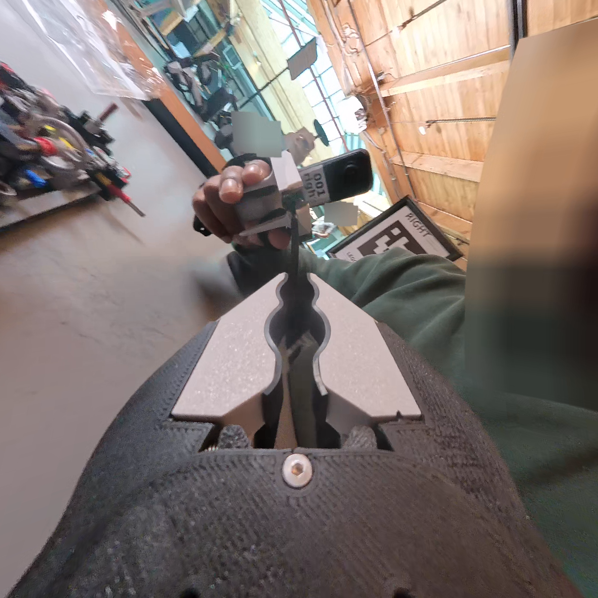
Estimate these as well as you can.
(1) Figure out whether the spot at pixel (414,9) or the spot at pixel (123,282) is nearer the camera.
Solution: The spot at pixel (123,282), I think.
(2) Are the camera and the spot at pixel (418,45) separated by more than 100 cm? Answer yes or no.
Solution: Yes
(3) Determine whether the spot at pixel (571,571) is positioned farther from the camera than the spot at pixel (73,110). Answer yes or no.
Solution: No
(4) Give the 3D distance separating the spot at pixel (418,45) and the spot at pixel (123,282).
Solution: My estimate is 486.6 cm.
